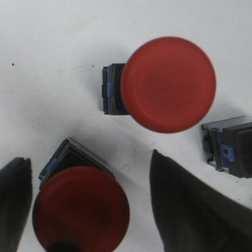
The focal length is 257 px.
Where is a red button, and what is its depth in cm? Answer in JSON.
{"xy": [81, 207], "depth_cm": 10.0}
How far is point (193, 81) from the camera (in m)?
0.102
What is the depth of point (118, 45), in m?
0.175
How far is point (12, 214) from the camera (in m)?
0.097
